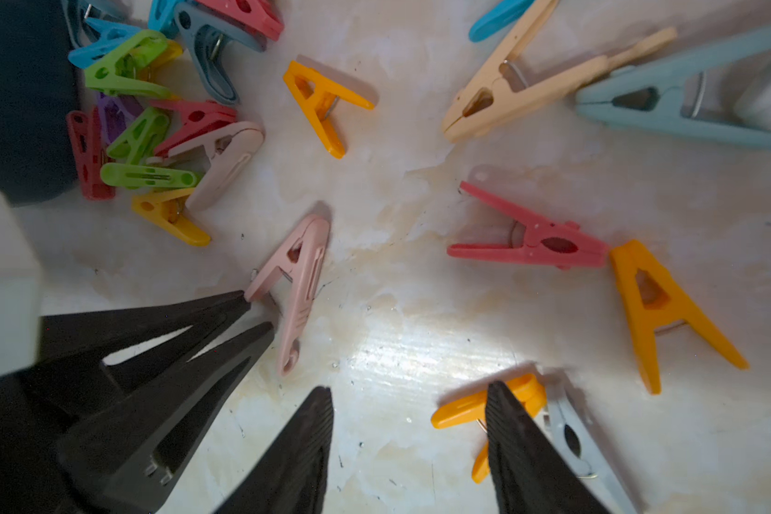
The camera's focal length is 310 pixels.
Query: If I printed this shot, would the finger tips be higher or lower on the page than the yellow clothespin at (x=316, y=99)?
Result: Lower
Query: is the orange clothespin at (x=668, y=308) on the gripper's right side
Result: Yes
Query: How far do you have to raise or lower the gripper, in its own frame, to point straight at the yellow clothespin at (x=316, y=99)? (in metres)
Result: Up by 0.073 metres
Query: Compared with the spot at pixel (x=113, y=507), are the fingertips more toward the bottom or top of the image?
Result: Top
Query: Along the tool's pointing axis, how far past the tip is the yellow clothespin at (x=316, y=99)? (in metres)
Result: Approximately 0.094 metres
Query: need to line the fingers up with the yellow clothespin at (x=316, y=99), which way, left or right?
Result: Left
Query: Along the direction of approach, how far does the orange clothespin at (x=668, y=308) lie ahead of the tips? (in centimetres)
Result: Approximately 2.4 centimetres
